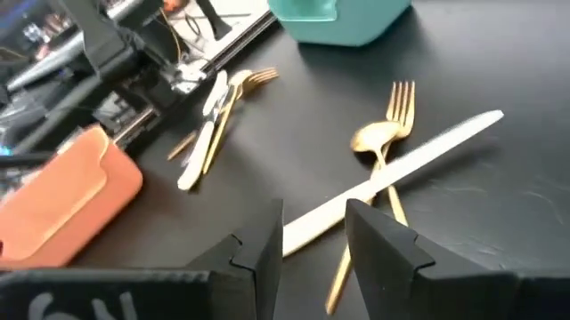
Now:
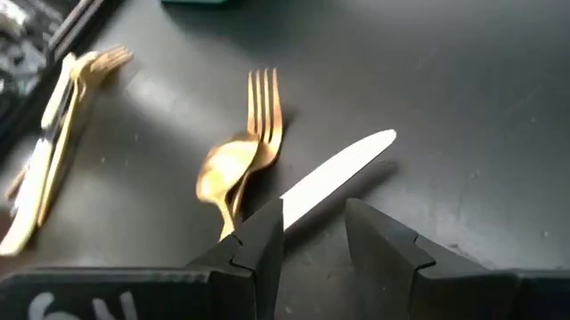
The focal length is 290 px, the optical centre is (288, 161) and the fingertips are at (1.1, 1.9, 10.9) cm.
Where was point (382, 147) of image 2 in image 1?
[489, 123]
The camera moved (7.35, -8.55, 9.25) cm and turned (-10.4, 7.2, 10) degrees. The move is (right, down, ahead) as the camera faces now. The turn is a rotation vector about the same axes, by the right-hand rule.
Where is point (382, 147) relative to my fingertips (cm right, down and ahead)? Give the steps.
In image 1: (489, 123)
Lens distortion: small
With the camera's turn undone = (489, 123) rotated by (10.4, -7.2, -10) degrees = (434, 42)
Parallax in y = 42 - 147 = -105 px
Pixels from centre = 42 - 161 = -119 px
Depth = (focal length · move down - pixels from centre · move ahead) / parallax = (290 · (-8.55) - (-119) · 9.25) / (-105) = (-2479.5 - (-1100.75)) / (-105) = -1378.75 / (-105) = 13.1 cm
Right of the camera = (x - centre x) · depth / focal length = (382 - 288) · 13.1 / 290 = 4.2 cm
Down from the camera = (y - centre y) · depth / focal length = (147 - 161) · 13.1 / 290 = -0.6 cm
From the fingertips = (right, down, depth) - fingertips = (4.2, -0.6, 13.1) - (1.1, 1.9, 10.9) = (3.1, -2.5, 2.2) cm
Would closing now pinch that exact spot? no
